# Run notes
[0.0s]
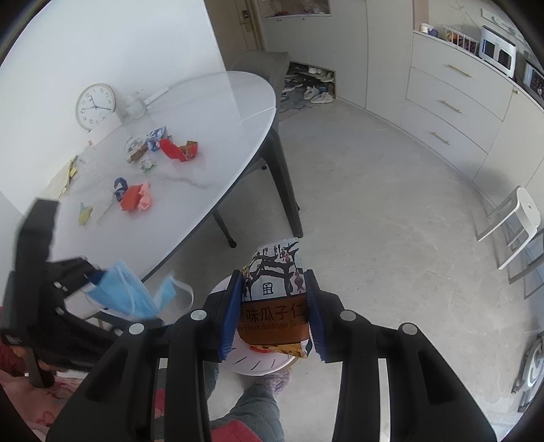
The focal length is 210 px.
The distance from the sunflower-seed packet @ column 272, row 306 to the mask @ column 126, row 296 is 19.1cm.
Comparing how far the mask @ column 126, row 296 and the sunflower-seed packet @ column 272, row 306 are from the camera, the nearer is the sunflower-seed packet.
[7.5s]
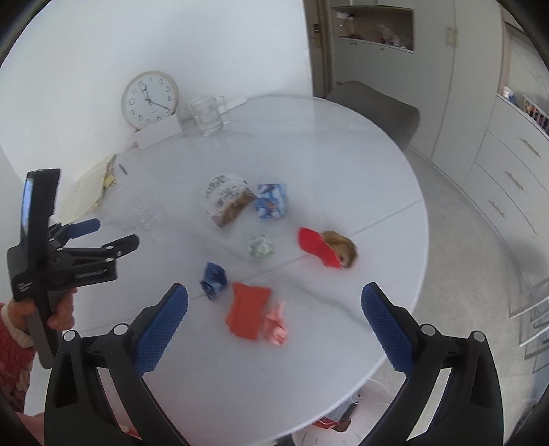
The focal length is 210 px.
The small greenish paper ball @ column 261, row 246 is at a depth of 32.8cm.
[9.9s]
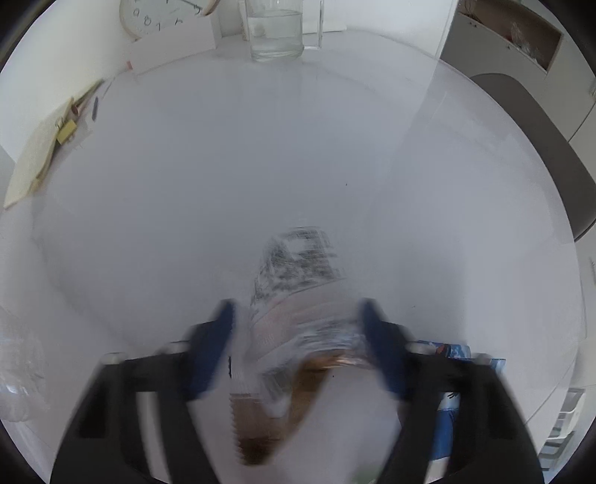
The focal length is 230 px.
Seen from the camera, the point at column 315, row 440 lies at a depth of 10.4cm.
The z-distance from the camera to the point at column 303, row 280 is 9.2cm.
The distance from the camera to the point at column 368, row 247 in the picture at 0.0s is 100.4cm.
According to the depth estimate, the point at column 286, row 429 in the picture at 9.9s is 10.5cm from the camera.
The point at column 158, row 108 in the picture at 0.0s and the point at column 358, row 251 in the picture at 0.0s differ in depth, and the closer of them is the point at column 158, row 108 in the picture at 0.0s.
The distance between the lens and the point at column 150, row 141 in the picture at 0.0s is 43.8cm.
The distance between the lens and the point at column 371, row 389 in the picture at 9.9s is 11.8cm.
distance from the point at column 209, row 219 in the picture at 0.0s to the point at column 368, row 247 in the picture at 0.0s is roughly 93.7cm
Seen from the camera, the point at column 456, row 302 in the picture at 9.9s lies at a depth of 13.7cm.
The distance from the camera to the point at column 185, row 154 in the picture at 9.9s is 18.7cm.
